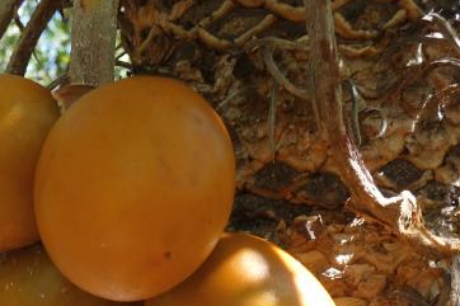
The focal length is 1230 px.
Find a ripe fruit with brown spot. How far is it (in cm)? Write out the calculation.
Position in the image: (134, 188)
Edges: (95, 292), (174, 81)
Apparent span = √((174 − 95)² + (292 − 81)²) = 225 px
Real span ≈ 3.8 cm
Distance = focal length × real span / apparent span = 1230 × 3.8 / 225 = 20.8 cm
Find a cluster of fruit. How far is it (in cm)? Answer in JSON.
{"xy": [73, 266], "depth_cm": 21.0}
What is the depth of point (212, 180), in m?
0.208
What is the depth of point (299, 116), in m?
0.253
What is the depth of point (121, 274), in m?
0.206
